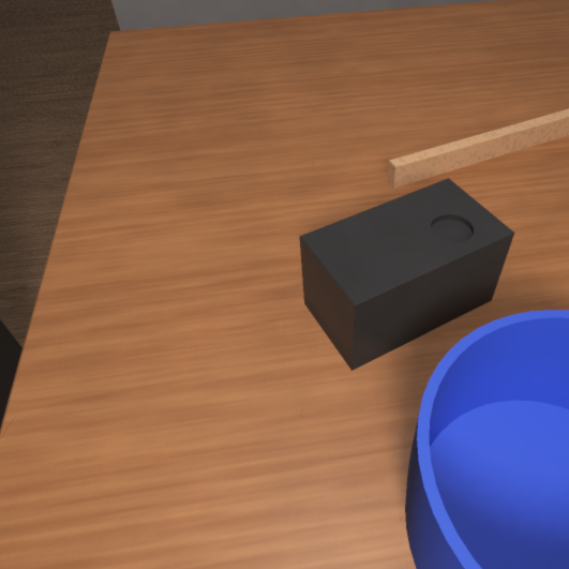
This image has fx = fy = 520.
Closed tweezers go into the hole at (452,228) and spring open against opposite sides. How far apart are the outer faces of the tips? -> ~2cm
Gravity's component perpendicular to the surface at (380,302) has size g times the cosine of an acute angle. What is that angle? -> ~90°
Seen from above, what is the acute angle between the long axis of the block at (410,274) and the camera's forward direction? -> ~68°
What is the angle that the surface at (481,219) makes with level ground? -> ~0°
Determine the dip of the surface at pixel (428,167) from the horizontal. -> ~90°
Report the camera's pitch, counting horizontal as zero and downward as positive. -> ~48°
